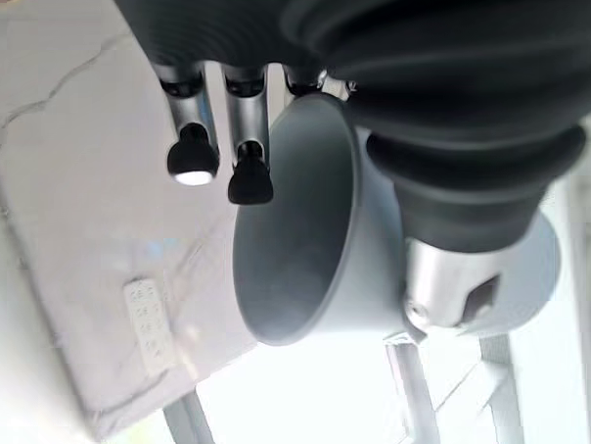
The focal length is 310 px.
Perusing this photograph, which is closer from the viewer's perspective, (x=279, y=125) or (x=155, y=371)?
(x=279, y=125)

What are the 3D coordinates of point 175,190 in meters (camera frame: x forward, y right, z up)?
(0.734, -0.285, 0.073)

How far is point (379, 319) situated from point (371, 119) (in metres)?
0.07

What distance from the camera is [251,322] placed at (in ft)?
0.45

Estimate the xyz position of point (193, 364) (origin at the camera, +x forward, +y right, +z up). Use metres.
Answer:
(0.715, -0.245, -0.341)

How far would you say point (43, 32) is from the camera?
633 mm

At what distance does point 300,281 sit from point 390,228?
0.07m

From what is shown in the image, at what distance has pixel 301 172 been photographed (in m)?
0.15

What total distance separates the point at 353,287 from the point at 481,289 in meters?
0.04

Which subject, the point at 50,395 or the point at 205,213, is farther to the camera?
the point at 205,213

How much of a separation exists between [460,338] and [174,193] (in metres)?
0.72

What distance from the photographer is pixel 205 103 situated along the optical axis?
0.12m

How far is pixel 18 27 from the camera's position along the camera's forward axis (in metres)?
0.61

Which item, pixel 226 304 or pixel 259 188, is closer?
pixel 259 188

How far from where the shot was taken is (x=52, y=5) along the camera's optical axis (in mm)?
646

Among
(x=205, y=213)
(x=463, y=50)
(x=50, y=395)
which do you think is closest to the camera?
(x=463, y=50)

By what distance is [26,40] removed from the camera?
61.5cm

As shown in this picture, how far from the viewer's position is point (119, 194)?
67.3cm

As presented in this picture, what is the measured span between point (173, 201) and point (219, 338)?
35.5 centimetres

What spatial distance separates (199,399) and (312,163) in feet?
2.52

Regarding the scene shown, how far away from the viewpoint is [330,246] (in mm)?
159

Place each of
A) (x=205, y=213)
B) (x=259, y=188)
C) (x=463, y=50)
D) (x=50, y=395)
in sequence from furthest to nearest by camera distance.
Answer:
(x=205, y=213), (x=50, y=395), (x=259, y=188), (x=463, y=50)

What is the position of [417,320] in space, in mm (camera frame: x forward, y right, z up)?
(101, 41, -33)
